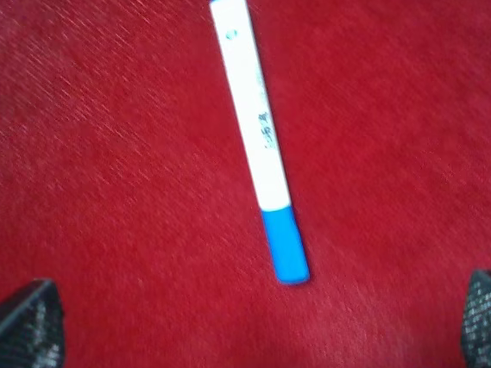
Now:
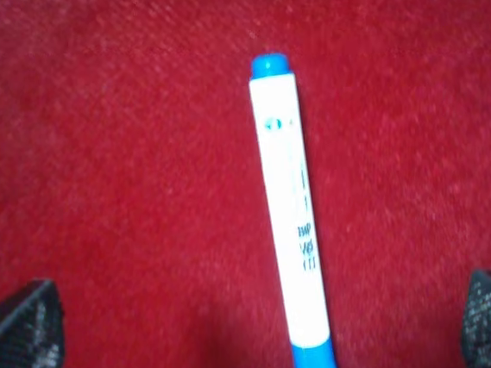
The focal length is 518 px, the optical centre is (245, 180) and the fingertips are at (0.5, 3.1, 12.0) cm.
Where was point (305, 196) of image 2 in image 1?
[261, 92]
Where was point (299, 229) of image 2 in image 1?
[259, 116]
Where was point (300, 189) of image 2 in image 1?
[257, 85]
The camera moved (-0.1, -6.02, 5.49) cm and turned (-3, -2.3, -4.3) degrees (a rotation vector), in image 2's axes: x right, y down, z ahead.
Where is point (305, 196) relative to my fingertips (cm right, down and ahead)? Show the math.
Same point in image 1: (261, 92)
Lens distortion: small
Corrected for the turn = (261, 92) rotated by (3, 2.3, 4.3) degrees = (290, 66)
Shift in y = 66 − 196 = -130 px
Pixels from centre = 66 − 180 = -114 px
Depth = (focal length × move down − pixels from centre × move ahead) ÷ shift = (518 × (-6.02) − (-114) × 5.49) ÷ (-130) = (-3118.36 − (-625.86)) ÷ (-130) = -2492.5 ÷ (-130) = 19.2 cm
Right of the camera = (x − centre x) × depth ÷ focal length = (305 − 245) × 19.2 ÷ 518 = 2.2 cm
Down from the camera = (y − centre y) × depth ÷ focal length = (196 − 180) × 19.2 ÷ 518 = 0.6 cm
From the fingertips = (right, down, depth) − fingertips = (2.2, 0.6, 19.2) − (0.5, 3.1, 12.0) = (1.7, -2.5, 7.2) cm
Between the fingers? no
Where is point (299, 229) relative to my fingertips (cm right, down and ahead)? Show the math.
Same point in image 1: (259, 116)
Lens distortion: small
Corrected for the turn = (259, 116) rotated by (3, 2.3, 4.3) degrees = (286, 90)
Shift in y = 90 − 229 = -139 px
Pixels from centre = 90 − 180 = -90 px
Depth = (focal length × move down − pixels from centre × move ahead) ÷ shift = (518 × (-6.02) − (-90) × 5.49) ÷ (-139) = (-3118.36 − (-494.1)) ÷ (-139) = -2624.26 ÷ (-139) = 18.9 cm
Right of the camera = (x − centre x) × depth ÷ focal length = (299 − 245) × 18.9 ÷ 518 = 2.0 cm
Down from the camera = (y − centre y) × depth ÷ focal length = (229 − 180) × 18.9 ÷ 518 = 1.8 cm
From the fingertips = (right, down, depth) − fingertips = (2.0, 1.8, 18.9) − (0.5, 3.1, 12.0) = (1.5, -1.3, 6.9) cm
Between the fingers? no
